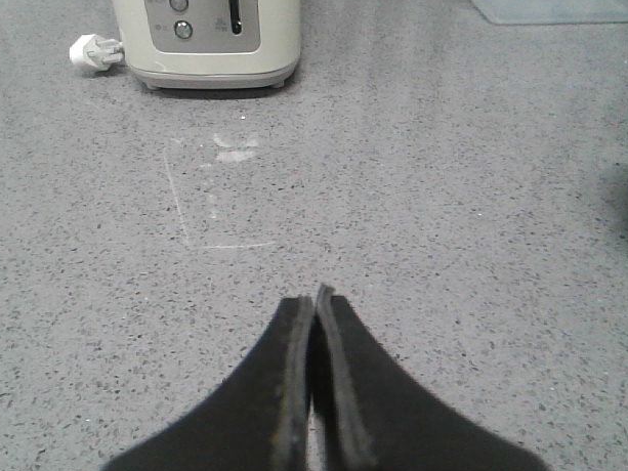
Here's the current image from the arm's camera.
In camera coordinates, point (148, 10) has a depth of 37 centimetres.
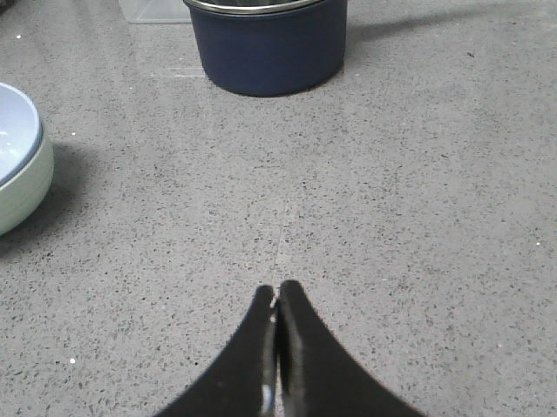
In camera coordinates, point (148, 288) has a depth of 28 centimetres.
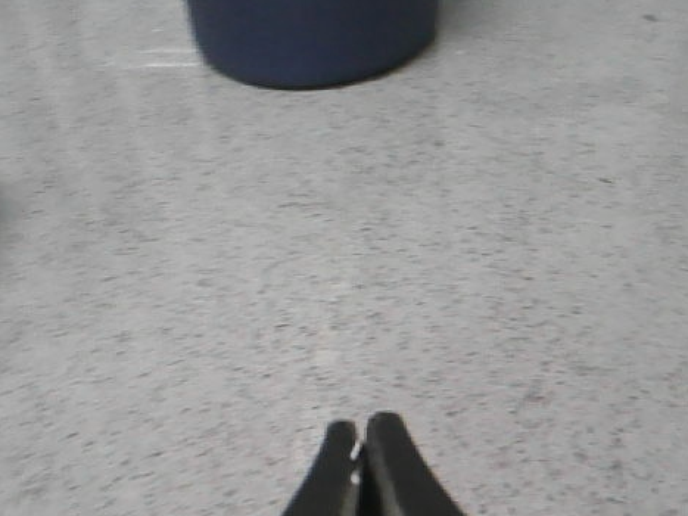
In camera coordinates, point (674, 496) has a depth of 23 centimetres.
